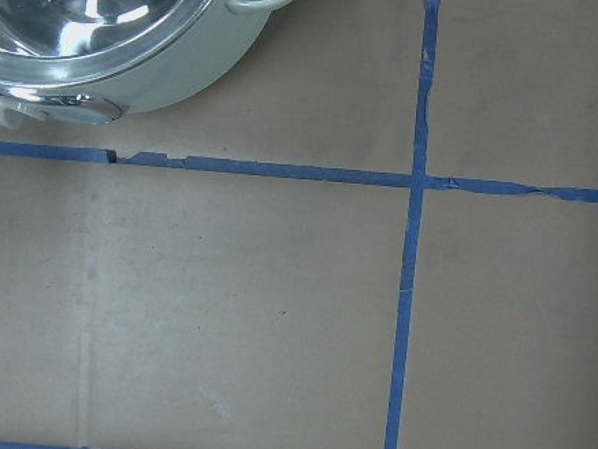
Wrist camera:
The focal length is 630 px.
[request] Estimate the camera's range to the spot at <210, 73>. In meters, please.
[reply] Depth: 0.432m.
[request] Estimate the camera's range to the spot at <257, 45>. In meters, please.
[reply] Depth: 0.474m.
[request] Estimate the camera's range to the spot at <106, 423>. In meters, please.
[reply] Depth: 0.517m.
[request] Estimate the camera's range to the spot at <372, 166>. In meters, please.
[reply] Depth: 0.475m.
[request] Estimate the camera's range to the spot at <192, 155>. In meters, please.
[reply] Depth: 0.488m.
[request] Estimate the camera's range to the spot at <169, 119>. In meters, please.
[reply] Depth: 0.487m.
